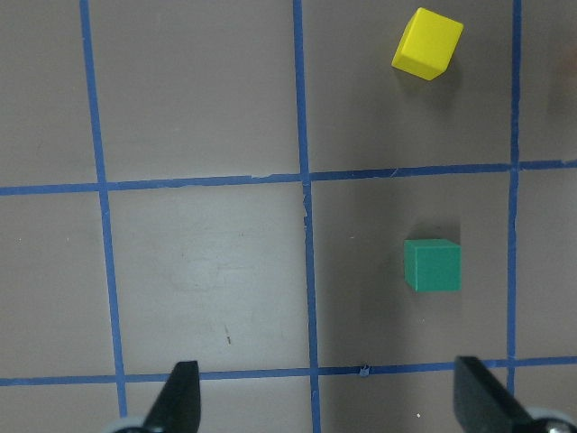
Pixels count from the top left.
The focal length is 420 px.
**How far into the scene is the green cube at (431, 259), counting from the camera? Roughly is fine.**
446 millimetres

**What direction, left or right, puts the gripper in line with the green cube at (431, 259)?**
right

